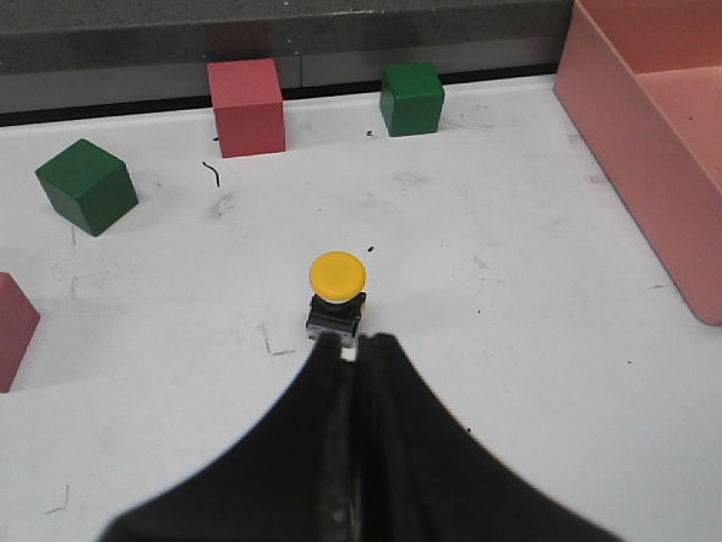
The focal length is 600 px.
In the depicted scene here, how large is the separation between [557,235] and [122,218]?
14.29 inches

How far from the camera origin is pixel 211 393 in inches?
16.17

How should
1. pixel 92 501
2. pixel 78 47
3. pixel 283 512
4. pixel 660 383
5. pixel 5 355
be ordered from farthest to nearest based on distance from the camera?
pixel 78 47 > pixel 660 383 > pixel 5 355 > pixel 92 501 > pixel 283 512

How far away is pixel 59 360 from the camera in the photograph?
0.418 m

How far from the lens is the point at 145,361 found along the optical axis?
1.382 feet

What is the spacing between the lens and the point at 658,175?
0.477m

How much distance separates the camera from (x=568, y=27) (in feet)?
1.910

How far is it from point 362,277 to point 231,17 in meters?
0.273

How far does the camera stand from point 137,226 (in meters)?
0.490

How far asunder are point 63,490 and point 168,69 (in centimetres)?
35.8

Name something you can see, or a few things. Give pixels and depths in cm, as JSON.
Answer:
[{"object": "button", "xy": [335, 295], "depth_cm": 38.4}]

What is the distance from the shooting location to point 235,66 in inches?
20.53

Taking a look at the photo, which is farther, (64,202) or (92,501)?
(64,202)

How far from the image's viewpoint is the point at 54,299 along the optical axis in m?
0.446

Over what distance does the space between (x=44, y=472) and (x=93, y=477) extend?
3.0 centimetres

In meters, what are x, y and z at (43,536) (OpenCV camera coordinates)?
(-0.182, 0.151, 0.354)

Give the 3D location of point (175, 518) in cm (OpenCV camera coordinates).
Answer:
(-1.8, 2.4, 5.9)

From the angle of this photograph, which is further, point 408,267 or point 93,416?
point 408,267
